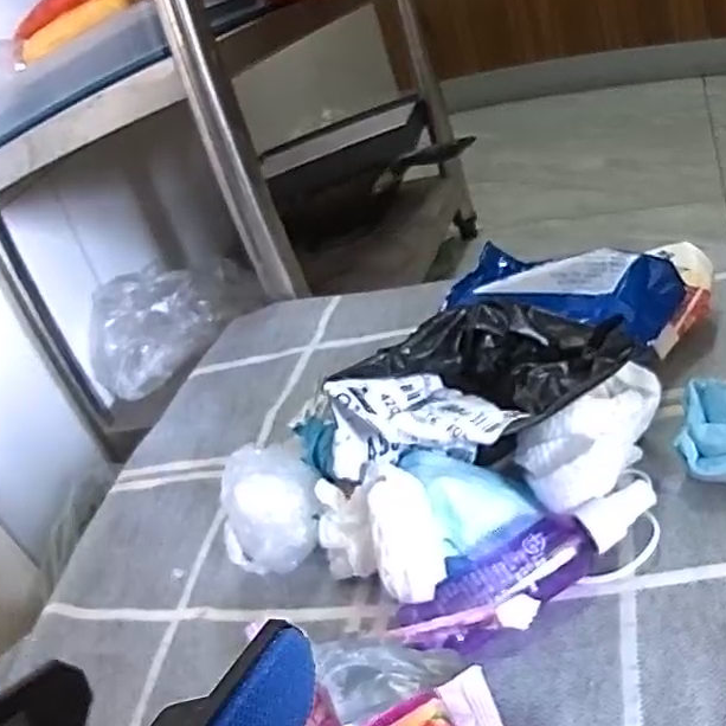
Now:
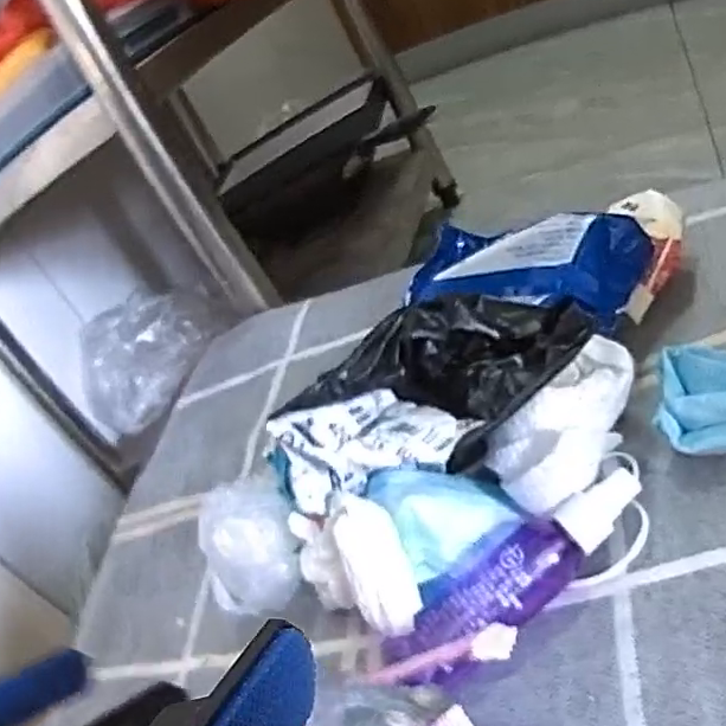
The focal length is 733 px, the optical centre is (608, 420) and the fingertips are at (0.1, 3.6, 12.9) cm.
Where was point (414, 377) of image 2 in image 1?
[465, 367]
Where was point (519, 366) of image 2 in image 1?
[564, 372]
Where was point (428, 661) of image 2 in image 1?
[446, 624]
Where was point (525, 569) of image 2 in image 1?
[546, 555]
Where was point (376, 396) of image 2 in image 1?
[425, 379]
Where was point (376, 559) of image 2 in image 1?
[406, 527]
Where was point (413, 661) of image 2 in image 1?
[433, 623]
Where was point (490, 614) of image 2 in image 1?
[510, 591]
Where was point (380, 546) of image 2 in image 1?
[414, 514]
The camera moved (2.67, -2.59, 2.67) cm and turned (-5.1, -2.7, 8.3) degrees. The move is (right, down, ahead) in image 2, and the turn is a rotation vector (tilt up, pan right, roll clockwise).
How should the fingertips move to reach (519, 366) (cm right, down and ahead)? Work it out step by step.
Match in image 1: (564, 372)
Lens distortion: small
Without the rotation = (564, 372) rotated by (5.1, 2.7, -8.3) degrees = (587, 311)
Shift in x = 587 - 519 = 68 px
Pixels from centre = 587 - 608 = -21 px
Depth = (focal length · move right - pixels from centre · move ahead) / shift = (733 · 2.67 - (-21) · 2.67) / 68 = (1957.11 - (-56.07)) / 68 = 2013.18 / 68 = 29.6 cm
Right of the camera = (x - centre x) · depth / focal length = (519 - 608) · 29.6 / 733 = -3.6 cm
Down from the camera = (y - centre y) · depth / focal length = (366 - 420) · 29.6 / 733 = -2.2 cm
From the fingertips = (right, down, depth) - fingertips = (-3.6, -2.2, 29.6) - (0.1, 3.6, 12.9) = (-3.7, -5.8, 16.7) cm
Between the fingers? no
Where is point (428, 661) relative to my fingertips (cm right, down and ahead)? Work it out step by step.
Match in image 1: (446, 624)
Lens distortion: large, but it has little effect on this depth
Without the rotation = (446, 624) rotated by (5.1, 2.7, -8.3) degrees = (510, 572)
Shift in y = 572 - 661 = -89 px
Pixels from centre = 572 - 420 = 152 px
Depth = (focal length · move down - pixels from centre · move ahead) / shift = (733 · (-2.59) - 152 · 2.67) / (-89) = (-1898.47 - 405.84) / (-89) = -2304.31 / (-89) = 25.9 cm
Right of the camera ≈ -6.8 cm
Down from the camera ≈ 9.1 cm
From the fingertips = (right, down, depth) - fingertips = (-6.8, 9.1, 25.9) - (0.1, 3.6, 12.9) = (-6.9, 5.5, 13.0) cm
Between the fingers? no
